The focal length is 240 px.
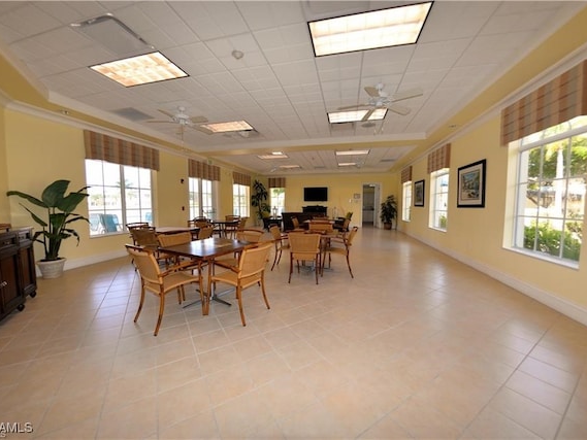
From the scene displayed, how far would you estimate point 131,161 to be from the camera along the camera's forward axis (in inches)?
212

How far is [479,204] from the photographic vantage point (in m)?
4.33

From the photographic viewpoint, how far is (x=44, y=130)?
405 centimetres

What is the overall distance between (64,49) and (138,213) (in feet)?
13.1

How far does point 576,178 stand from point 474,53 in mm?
1810

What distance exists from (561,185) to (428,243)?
4295mm

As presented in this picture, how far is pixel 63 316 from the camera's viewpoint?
2551mm

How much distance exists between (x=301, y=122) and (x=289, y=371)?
4.54 m

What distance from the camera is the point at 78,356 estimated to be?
6.30 ft

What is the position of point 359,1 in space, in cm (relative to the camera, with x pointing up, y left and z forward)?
(185, -56, 201)

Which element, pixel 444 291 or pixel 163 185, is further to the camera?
pixel 163 185

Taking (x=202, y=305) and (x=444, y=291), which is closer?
(x=202, y=305)

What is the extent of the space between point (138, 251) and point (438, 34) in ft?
12.1

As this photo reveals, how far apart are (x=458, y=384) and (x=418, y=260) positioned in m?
3.95

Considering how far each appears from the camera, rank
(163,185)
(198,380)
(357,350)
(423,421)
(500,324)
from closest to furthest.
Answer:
1. (423,421)
2. (198,380)
3. (357,350)
4. (500,324)
5. (163,185)

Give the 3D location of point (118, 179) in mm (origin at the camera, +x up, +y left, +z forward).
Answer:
(921, 4016, 5391)

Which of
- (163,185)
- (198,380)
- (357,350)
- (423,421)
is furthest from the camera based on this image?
(163,185)

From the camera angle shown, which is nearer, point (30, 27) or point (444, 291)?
point (30, 27)

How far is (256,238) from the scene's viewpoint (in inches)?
159

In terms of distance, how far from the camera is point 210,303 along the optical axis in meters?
2.99

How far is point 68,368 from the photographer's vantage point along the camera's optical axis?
1773mm

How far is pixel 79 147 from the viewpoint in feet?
15.0

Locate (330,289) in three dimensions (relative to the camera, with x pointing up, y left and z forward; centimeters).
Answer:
(-101, -54, 350)
